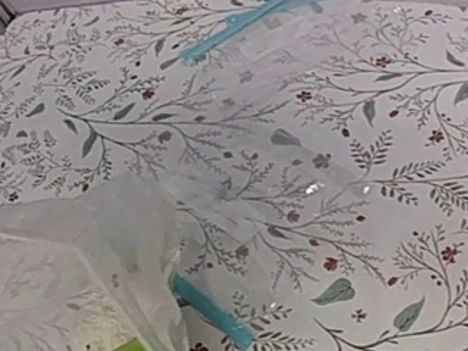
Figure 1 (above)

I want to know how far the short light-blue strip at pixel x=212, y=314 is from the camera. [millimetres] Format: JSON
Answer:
{"estimate_mm": 395}
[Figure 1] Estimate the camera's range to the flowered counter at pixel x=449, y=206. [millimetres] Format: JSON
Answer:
{"estimate_mm": 381}
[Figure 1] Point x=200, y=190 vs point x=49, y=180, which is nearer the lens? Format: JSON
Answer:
{"estimate": "point x=200, y=190"}
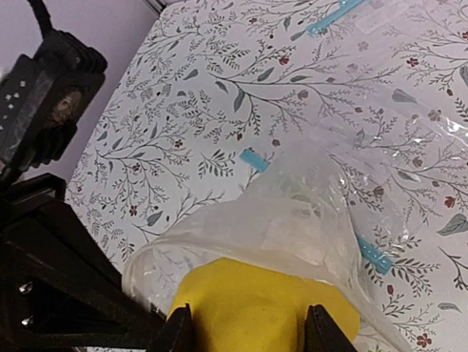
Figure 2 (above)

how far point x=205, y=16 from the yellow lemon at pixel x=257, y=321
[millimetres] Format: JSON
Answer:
{"estimate_mm": 625}
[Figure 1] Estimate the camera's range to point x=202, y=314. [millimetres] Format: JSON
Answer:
{"estimate_mm": 398}
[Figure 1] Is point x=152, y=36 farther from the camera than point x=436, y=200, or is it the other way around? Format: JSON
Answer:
{"estimate": "point x=152, y=36"}
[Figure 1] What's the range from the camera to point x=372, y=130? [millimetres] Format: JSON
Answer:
{"estimate_mm": 443}
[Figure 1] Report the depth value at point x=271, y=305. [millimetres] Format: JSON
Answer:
{"estimate_mm": 384}
